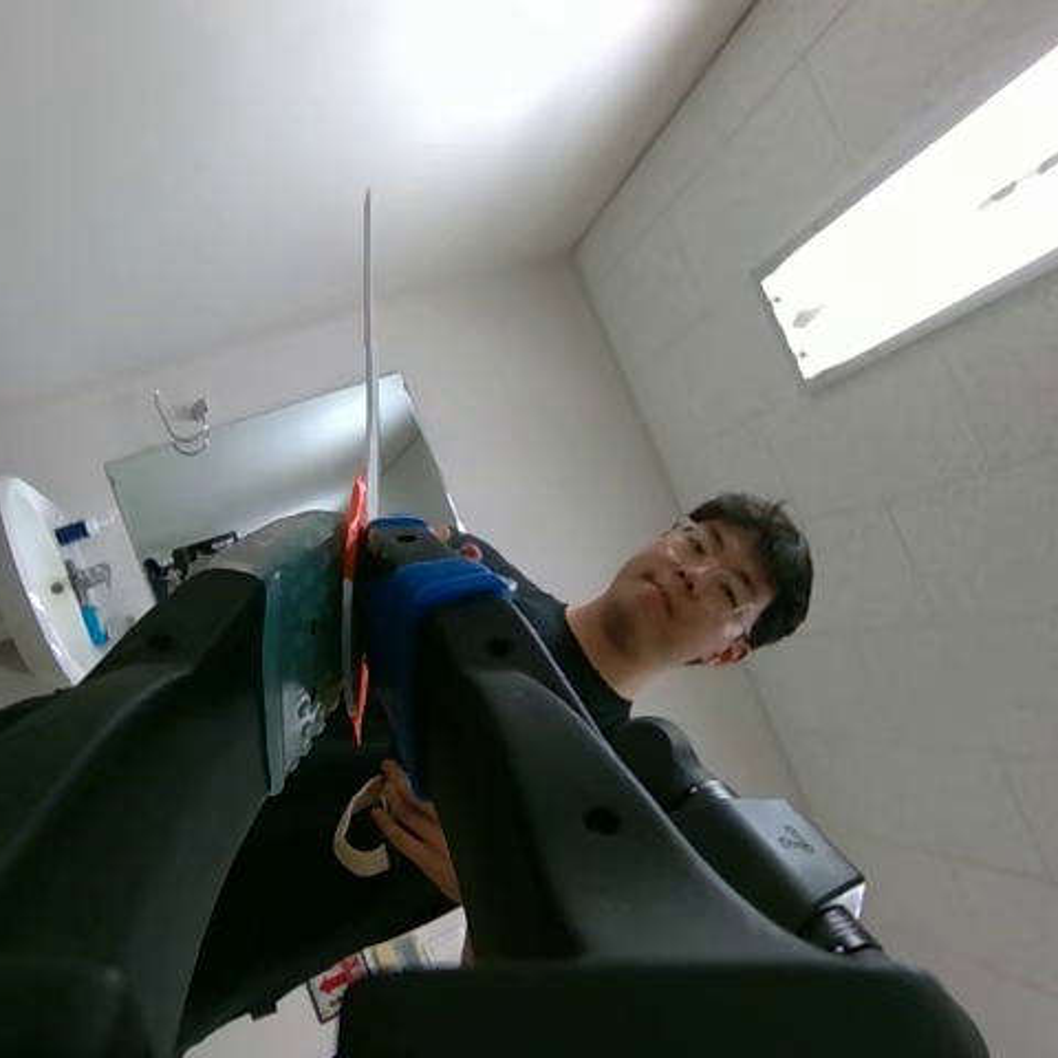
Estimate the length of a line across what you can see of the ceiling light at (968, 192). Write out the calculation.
Actual size ~ 28.6 cm
Edge pixels: (931, 145), (1026, 267)
Apparent size = sqrt((1026 - 931)**2 + (267 - 145)**2) = 155 px
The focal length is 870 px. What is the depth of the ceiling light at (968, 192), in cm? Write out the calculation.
Distance = focal length * actual size / apparent size = 870 * 28.6 / 155 = 160.5 cm
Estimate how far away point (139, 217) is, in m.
1.738
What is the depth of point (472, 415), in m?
2.719
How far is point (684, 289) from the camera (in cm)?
236.8
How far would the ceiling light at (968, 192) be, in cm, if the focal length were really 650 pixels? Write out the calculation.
Distance = focal length * actual size / apparent size = 650 * 28.6 / 155 = 119.9 cm
